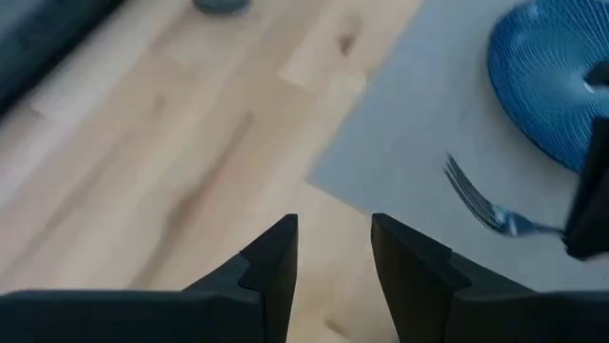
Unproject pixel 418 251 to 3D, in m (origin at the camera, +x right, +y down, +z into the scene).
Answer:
(0.027, 0.019, 0.075)

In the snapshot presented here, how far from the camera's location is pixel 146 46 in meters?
0.302

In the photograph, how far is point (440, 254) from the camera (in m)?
0.073

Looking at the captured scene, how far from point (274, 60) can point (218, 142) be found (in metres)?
0.101

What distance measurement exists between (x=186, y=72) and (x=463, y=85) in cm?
27.0

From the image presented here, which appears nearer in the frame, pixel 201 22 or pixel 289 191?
pixel 289 191

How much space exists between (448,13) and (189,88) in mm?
286

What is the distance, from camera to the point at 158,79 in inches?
11.40

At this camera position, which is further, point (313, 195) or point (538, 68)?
point (538, 68)

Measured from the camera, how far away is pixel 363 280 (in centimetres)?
23.5

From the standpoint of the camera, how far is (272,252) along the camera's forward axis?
0.241 feet

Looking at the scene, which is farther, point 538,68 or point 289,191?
point 538,68

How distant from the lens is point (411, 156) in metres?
0.273

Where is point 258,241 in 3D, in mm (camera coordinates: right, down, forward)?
(-13, 17, 80)

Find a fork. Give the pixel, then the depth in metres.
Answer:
[481, 207], 0.258 metres

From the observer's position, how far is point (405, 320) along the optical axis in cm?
7.8

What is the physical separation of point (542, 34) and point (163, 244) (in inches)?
16.24

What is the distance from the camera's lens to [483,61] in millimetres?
314
